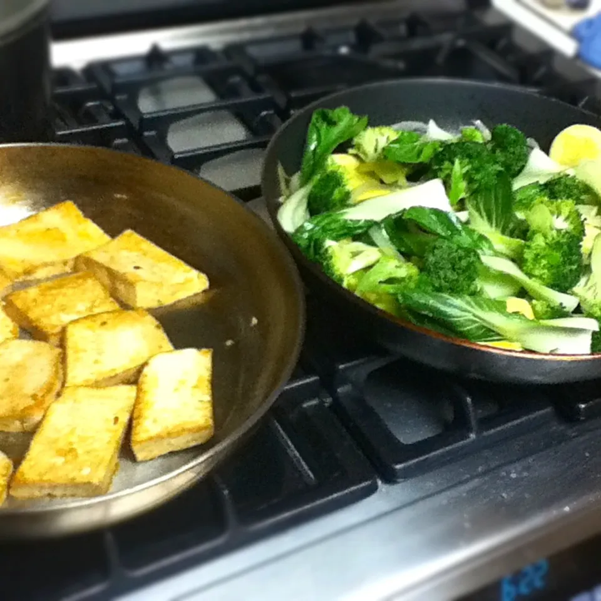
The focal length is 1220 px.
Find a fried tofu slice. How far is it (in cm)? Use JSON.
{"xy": [141, 272], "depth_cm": 74.9}
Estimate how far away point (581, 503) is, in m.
0.659
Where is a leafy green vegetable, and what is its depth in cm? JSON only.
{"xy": [497, 322], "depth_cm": 70.1}
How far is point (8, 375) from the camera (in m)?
0.684
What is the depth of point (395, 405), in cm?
71.5
